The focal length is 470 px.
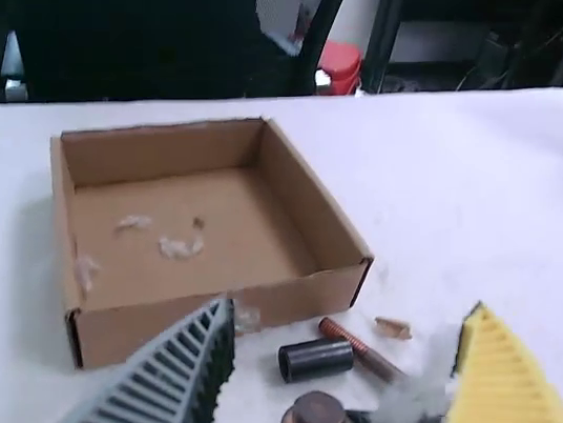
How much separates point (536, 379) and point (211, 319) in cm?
6.9

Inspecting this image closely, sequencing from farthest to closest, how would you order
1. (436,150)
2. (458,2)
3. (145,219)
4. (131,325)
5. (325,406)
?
(458,2) → (436,150) → (145,219) → (131,325) → (325,406)

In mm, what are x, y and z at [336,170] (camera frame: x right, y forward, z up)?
(45, 393, 33)

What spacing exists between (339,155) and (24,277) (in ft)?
0.85

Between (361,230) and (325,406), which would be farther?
(361,230)

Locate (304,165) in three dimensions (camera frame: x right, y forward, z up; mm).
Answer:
(15, 325, 31)

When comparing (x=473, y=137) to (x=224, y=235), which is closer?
(x=224, y=235)

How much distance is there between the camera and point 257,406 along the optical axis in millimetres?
225

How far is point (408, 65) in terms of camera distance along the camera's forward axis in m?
2.14

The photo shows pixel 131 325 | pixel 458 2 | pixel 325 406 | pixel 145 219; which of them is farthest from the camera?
pixel 458 2

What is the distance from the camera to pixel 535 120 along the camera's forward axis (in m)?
0.51

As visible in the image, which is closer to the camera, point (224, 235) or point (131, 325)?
point (131, 325)

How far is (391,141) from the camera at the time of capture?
1.440 ft

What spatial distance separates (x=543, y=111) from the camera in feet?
1.75

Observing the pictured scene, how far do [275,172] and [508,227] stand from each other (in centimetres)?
17.6

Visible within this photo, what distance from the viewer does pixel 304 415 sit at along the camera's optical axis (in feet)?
0.45

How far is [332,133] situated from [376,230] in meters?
0.14

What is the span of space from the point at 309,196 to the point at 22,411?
0.659 ft

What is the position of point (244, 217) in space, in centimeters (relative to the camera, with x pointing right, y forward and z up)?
(-2.6, 33.2, -0.4)

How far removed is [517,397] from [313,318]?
0.603 feet

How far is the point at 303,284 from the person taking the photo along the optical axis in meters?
0.25

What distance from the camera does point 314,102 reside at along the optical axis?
0.48 m

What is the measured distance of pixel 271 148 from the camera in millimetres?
363
